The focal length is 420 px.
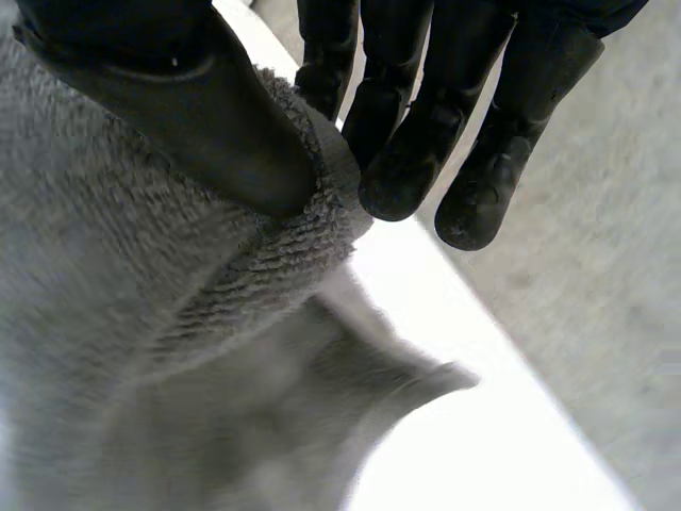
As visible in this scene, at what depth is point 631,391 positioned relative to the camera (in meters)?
0.543

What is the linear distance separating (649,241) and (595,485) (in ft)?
1.024

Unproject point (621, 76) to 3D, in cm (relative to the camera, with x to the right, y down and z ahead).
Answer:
(37.3, -23.0, 54.3)

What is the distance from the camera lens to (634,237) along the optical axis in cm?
53.9

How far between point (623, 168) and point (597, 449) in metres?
0.380

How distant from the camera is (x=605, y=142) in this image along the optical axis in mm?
554

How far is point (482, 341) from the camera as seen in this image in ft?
1.859

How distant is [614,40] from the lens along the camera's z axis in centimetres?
54.6

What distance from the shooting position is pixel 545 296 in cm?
59.9

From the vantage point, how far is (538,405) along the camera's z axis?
549mm

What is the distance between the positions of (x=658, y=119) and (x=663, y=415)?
1.228ft

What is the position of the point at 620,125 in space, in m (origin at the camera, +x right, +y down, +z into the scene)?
(0.373, -0.166, 0.544)

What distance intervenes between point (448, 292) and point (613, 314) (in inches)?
8.47

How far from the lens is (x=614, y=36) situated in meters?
0.546

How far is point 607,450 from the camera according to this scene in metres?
0.560

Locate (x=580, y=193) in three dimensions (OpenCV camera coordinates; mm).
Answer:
(335, -81, 572)

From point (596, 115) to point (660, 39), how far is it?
4.18 inches

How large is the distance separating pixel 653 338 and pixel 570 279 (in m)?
0.118
